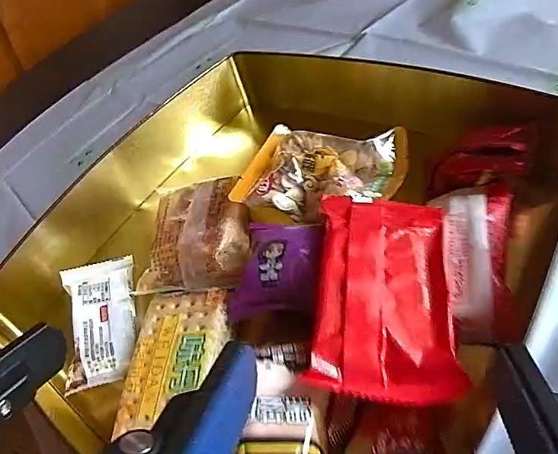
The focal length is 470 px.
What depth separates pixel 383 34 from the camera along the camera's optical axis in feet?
1.358

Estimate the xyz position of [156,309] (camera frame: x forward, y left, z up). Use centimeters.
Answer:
(24.4, 6.7, -4.3)

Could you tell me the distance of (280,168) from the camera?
0.914 feet

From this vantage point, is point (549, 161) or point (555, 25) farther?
point (555, 25)

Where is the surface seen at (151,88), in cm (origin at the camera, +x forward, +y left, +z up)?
(48.6, 14.4, 14.9)

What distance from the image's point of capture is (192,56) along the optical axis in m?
0.509

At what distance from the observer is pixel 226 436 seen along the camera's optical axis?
9.6 cm

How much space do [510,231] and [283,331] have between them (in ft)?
0.432

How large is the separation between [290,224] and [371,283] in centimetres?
6.9

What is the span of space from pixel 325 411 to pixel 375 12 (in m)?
0.421

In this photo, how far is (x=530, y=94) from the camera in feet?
0.763

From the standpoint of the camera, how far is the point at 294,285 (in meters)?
0.211

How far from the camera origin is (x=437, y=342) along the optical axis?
164mm

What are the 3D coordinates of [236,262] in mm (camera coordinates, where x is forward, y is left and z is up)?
(256, 23, -19)

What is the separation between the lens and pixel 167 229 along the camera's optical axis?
0.914 feet

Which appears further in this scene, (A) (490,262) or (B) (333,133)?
(B) (333,133)

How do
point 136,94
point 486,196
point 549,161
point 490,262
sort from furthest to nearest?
point 136,94
point 549,161
point 486,196
point 490,262

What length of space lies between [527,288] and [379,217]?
8.3 cm

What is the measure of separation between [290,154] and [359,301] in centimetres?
12.8

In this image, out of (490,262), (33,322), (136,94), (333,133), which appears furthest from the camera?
(136,94)

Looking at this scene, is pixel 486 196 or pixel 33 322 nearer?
pixel 486 196

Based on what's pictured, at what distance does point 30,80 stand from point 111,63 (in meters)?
0.207

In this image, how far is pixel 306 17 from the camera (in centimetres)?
48.9
